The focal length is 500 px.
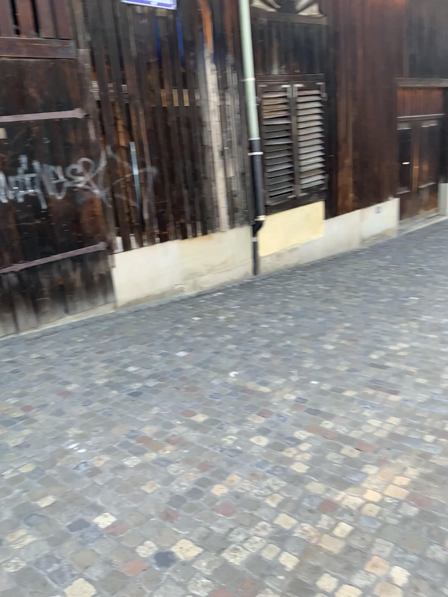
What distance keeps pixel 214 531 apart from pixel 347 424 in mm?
1266

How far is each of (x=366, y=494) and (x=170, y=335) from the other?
9.44 feet

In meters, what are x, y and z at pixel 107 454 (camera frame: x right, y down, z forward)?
(-0.68, 0.91, 2.85)

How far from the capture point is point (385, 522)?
88.3 inches

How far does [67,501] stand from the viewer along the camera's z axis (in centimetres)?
244

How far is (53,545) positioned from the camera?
2135 millimetres

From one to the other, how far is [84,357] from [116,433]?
60.3 inches

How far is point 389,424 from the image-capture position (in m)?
3.12

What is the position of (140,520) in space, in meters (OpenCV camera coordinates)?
(-0.39, 1.03, 2.29)

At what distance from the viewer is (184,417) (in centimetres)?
329

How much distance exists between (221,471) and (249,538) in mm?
536

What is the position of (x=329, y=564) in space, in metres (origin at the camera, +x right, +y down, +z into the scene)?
(0.42, 1.08, 2.01)

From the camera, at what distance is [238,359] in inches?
170

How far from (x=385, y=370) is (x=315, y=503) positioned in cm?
185

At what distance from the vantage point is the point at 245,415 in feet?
10.8

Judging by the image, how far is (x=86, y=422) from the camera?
3258 millimetres

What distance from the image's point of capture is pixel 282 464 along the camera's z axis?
2.72 m
